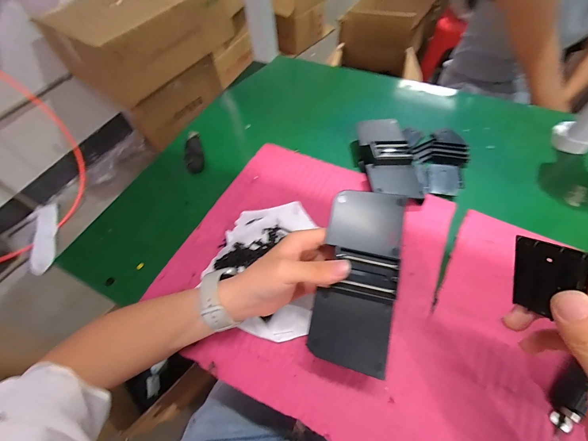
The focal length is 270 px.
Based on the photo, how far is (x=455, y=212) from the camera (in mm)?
376

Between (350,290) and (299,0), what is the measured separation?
80.54 inches

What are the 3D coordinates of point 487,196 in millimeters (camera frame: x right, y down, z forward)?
(281, -35, 393)

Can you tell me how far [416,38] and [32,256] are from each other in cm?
216.1

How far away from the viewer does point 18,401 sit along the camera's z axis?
214 mm

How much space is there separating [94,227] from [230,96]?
357mm

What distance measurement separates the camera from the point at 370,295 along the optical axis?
24.3 centimetres

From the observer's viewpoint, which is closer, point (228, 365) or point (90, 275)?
point (228, 365)

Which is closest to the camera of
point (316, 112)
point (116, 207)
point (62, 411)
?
point (62, 411)

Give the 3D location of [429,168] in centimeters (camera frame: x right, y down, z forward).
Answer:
(20.9, -8.0, 41.6)

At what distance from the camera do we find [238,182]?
42.5cm

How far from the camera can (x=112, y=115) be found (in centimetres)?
149.4

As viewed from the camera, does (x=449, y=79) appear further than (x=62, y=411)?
Yes

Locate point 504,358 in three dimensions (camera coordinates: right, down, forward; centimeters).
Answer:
(21.7, 14.3, 28.0)

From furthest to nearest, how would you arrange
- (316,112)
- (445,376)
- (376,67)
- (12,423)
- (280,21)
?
(280,21) → (376,67) → (316,112) → (445,376) → (12,423)

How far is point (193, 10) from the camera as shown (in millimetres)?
1054

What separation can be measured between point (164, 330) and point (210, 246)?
0.124 metres

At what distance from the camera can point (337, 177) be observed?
1.376 feet

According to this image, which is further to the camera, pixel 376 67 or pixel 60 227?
pixel 60 227

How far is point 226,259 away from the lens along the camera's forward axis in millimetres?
352

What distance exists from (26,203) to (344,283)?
66.20 inches

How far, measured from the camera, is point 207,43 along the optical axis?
1.334m

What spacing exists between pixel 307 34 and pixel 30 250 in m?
2.115
